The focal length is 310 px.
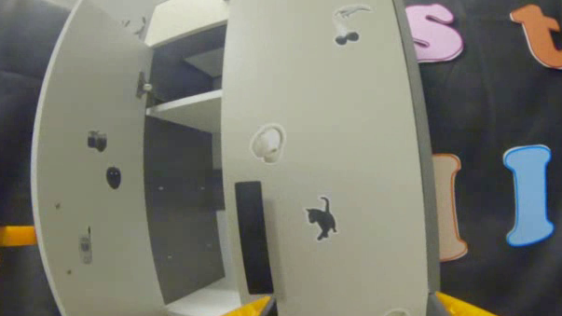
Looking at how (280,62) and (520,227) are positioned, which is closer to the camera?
(280,62)

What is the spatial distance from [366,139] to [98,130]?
1.490 feet

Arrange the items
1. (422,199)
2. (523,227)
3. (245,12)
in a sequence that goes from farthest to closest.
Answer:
(523,227), (245,12), (422,199)

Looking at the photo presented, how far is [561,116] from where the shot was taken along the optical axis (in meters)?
0.569

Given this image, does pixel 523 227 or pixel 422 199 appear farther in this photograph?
pixel 523 227

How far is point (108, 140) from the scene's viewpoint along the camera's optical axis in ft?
1.607

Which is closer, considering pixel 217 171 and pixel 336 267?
pixel 336 267

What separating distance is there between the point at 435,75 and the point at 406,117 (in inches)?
19.64

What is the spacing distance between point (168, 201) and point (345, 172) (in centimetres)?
46.0

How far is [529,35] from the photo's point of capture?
0.617m

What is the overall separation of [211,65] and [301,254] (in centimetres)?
63.2

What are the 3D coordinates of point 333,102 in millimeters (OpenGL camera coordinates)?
(62, 79, -361)

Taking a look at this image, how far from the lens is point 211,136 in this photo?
851 mm

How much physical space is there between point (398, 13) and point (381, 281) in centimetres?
41.6

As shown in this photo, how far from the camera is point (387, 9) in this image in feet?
1.198

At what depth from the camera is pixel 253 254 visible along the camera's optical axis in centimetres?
33.2

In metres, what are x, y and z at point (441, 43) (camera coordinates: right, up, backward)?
(0.435, 0.386, -0.711)

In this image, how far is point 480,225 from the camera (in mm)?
638

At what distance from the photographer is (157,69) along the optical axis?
2.073 feet

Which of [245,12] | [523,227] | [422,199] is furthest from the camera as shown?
[523,227]

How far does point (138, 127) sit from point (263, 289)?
44.4cm

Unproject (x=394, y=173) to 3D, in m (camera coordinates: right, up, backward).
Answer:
(0.132, -0.020, -0.331)

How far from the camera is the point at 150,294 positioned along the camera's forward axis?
511 millimetres
